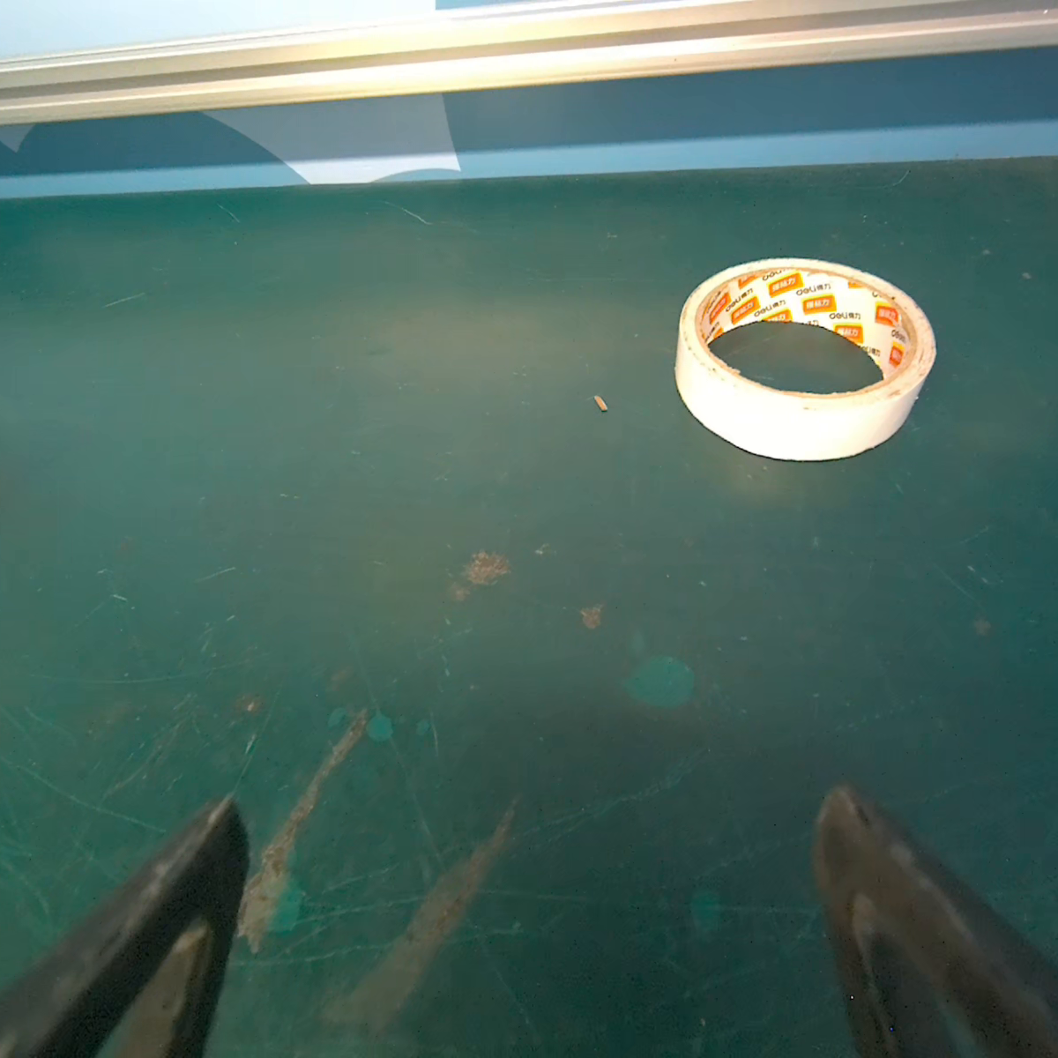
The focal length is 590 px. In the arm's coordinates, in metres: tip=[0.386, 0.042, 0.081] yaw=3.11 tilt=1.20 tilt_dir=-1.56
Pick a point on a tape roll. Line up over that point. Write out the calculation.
Tape roll: at (802, 362)
Spot straight below the gripper: (537, 907)
Offset right in the image ≈ 0.120 m
Offset up in the image ≈ 0.182 m
Image right, in the arm's axes = (cos(yaw), sin(yaw)) = (cos(3.11), sin(3.11)) = (-1.000, 0.032)
Image up, in the arm's axes = (-sin(yaw), cos(yaw)) = (-0.032, -1.000)
Move = offset right * image right + offset up * image up = 0.120 * (-1.000, 0.032) + 0.182 * (-0.032, -1.000) = (-0.126, -0.178) m
Target = tip + move = (0.386, 0.042) + (-0.126, -0.178) = (0.260, -0.136) m
Distance to move = sqrt((-0.126)^2 + (-0.178)^2) = 0.218 m
Lined up before moving (within 0.02 m)? 0.218 >= 0.02, so no
